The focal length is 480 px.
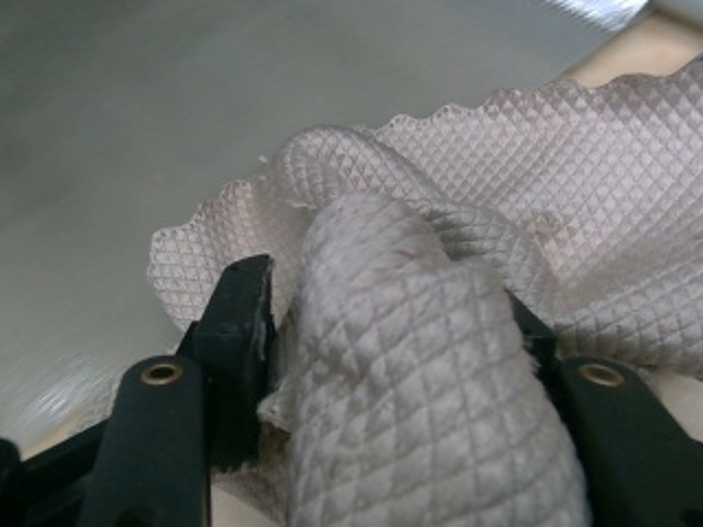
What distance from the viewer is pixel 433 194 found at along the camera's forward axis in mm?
112

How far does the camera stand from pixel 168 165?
0.152m

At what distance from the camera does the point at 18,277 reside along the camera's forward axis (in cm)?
14.1

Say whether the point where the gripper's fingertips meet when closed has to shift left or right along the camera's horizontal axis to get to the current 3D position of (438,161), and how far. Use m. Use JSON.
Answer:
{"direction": "right", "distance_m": 0.023}

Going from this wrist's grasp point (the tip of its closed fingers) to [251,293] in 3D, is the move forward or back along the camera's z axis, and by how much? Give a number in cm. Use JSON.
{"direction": "back", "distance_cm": 3.1}

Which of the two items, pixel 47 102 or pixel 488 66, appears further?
pixel 47 102

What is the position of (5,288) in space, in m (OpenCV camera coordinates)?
(-0.108, 0.008, 0.140)

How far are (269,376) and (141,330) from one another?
0.053 metres

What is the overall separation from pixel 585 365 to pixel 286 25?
0.158m

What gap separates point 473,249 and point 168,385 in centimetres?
6.3

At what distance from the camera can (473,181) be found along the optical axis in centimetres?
12.1

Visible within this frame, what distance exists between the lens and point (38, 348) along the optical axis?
0.421 ft

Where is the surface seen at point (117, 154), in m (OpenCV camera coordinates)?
(-0.081, -0.038, 0.158)

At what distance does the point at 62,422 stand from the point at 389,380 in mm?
95

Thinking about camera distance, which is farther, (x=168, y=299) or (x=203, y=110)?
(x=203, y=110)

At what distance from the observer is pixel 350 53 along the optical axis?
0.163 m

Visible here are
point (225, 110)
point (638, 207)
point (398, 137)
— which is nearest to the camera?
point (638, 207)

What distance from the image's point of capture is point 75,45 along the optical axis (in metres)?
0.194

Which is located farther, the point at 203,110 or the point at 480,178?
the point at 203,110

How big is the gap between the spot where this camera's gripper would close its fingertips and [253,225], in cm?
2.8

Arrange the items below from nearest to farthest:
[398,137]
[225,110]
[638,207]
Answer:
[638,207] → [398,137] → [225,110]

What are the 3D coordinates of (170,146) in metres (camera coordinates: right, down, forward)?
(-0.061, -0.040, 0.156)

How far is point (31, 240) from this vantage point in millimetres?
146

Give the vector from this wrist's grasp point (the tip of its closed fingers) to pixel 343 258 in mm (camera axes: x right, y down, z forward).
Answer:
(0, -7, -42)

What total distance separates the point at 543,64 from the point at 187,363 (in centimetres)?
13.6

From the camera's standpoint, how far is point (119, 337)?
0.124 meters
